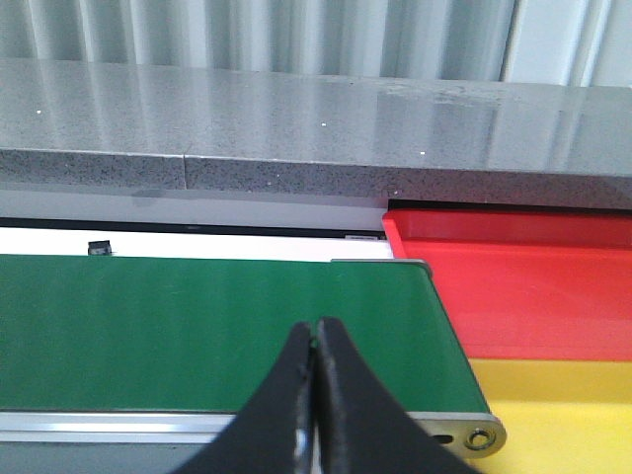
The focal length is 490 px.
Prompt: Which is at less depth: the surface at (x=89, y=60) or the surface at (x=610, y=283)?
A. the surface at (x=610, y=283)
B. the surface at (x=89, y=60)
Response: A

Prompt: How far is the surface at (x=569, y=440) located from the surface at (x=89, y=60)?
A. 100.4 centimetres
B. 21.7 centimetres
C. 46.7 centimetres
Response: A

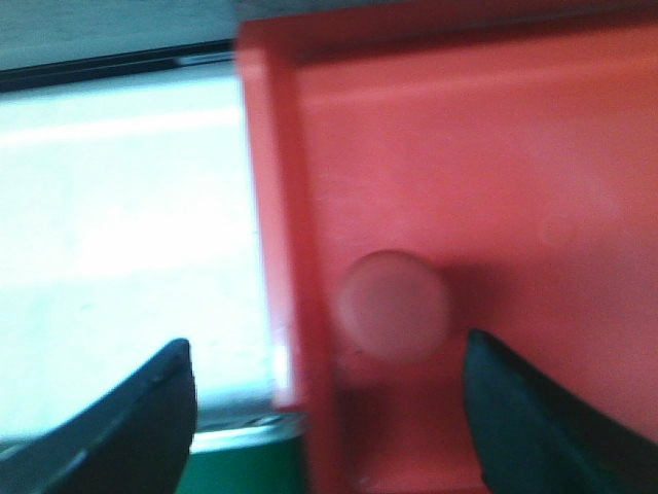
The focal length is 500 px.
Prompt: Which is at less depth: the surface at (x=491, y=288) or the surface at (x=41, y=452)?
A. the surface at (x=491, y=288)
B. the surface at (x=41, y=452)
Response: B

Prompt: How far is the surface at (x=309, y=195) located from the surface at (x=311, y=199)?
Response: 0.2 centimetres

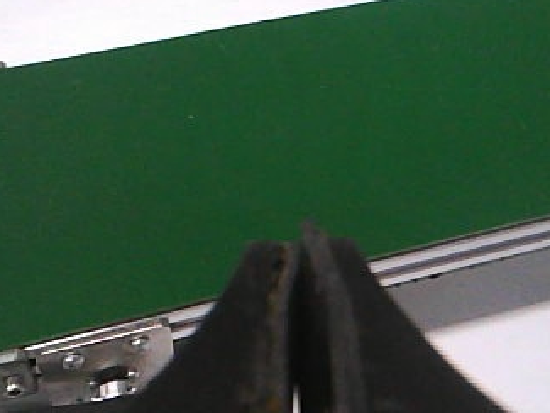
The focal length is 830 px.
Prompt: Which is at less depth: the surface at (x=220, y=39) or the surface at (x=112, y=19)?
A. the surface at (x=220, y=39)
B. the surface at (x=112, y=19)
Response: A

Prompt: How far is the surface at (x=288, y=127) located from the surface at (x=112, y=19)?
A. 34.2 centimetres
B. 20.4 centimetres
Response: B

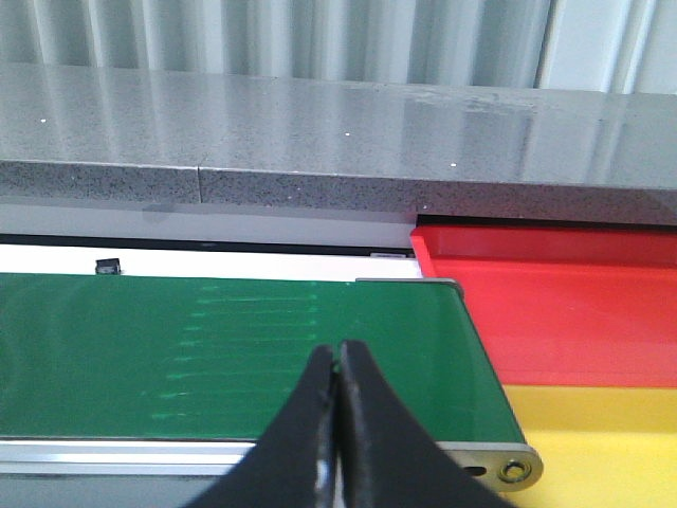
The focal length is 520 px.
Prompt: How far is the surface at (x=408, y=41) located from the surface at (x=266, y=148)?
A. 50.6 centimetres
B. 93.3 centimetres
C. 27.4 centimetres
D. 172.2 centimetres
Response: A

